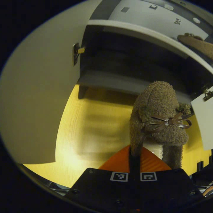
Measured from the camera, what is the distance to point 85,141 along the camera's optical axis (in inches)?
11.81

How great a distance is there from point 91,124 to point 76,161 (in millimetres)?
163

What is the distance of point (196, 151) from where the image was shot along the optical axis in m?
0.320

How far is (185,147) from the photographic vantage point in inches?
13.22

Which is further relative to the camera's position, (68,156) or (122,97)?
(122,97)

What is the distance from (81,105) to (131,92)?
0.658 feet

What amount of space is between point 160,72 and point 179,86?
133 mm

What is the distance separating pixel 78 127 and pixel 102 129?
0.086 meters

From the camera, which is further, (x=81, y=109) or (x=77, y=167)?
(x=81, y=109)

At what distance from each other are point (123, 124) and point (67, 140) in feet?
0.715

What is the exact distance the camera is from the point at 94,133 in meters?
0.318

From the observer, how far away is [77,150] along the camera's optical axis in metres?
0.283

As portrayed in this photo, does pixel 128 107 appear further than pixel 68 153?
Yes

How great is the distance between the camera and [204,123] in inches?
9.07

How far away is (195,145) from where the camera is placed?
13.26 inches

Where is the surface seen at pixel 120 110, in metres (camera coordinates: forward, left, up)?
(0.377, -0.056, -0.017)

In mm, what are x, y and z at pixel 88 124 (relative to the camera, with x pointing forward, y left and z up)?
(332, 65, -70)

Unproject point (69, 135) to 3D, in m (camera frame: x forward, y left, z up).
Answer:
(0.303, 0.139, -0.112)

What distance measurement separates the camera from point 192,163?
28.0 cm

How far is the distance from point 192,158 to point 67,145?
656 millimetres

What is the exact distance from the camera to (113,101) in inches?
15.55
